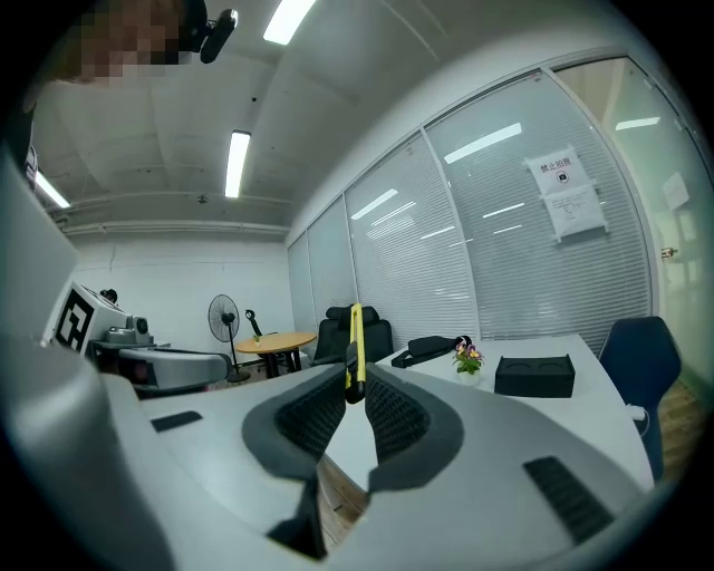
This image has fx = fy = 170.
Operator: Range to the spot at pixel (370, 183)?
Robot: 1.51 metres.
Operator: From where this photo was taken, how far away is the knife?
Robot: 0.12 metres.
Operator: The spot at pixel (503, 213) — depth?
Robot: 0.73 metres.
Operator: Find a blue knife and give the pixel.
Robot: I can't spot any blue knife.
